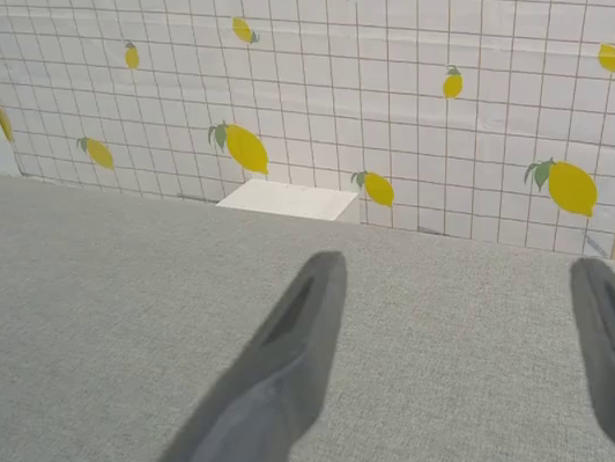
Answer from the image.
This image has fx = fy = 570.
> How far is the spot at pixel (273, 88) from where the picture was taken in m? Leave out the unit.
1.003
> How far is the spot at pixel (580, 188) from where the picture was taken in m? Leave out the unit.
0.832
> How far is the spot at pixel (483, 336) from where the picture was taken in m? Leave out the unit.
0.323
